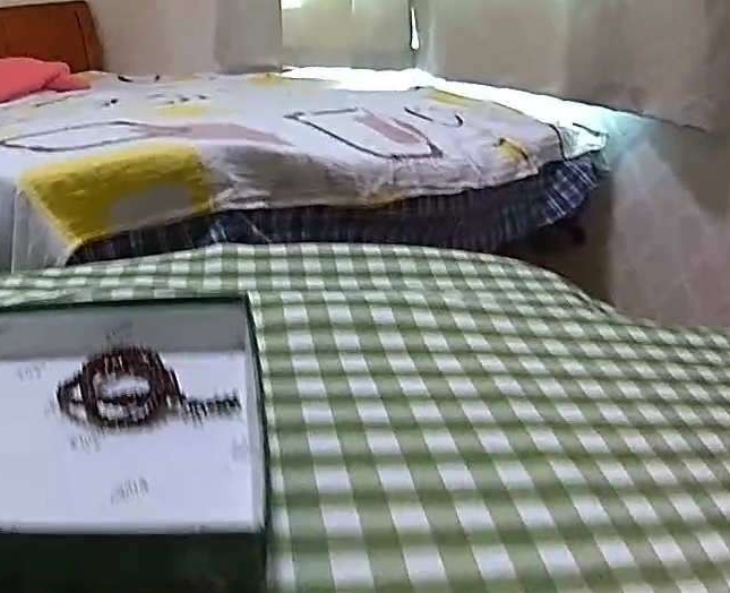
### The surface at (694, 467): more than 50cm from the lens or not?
no

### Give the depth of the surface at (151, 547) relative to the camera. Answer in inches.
around 8.0in

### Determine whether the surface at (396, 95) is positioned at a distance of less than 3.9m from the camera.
yes

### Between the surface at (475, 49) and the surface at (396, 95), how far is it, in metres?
around 0.312m

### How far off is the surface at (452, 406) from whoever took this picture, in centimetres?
around 37.3cm

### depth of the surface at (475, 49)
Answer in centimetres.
around 176.0cm

